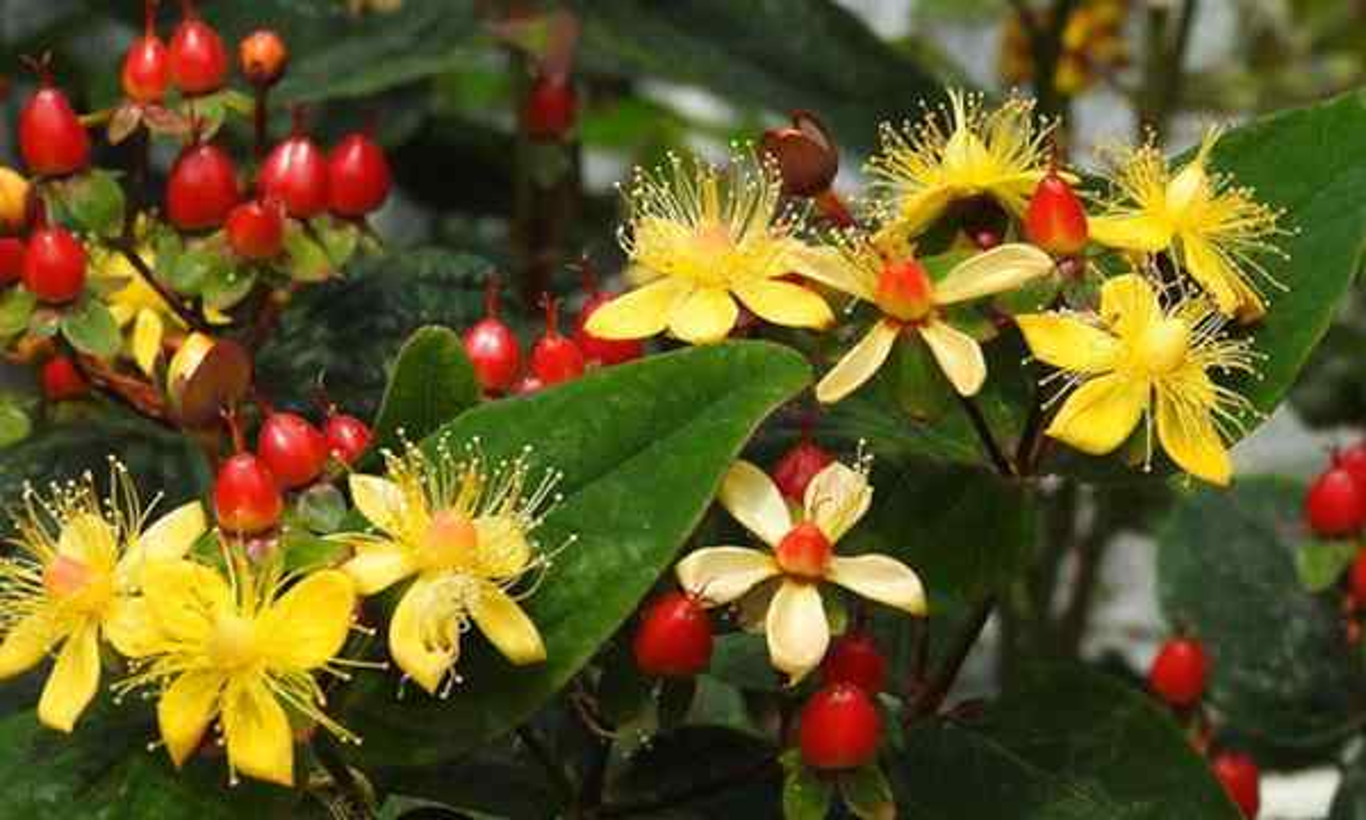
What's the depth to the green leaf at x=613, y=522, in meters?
Maybe 0.387 meters.
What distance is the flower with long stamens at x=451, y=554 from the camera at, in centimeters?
Approximately 38.4 centimeters.
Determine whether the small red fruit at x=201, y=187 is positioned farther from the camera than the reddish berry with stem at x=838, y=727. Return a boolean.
true
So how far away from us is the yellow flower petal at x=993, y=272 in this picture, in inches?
The yellow flower petal at x=993, y=272 sits about 15.8 inches away.
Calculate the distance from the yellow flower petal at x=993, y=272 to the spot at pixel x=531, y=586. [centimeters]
Around 6.3 centimeters, point to point.
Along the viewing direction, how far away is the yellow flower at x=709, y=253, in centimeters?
Depth: 41.6 centimeters.
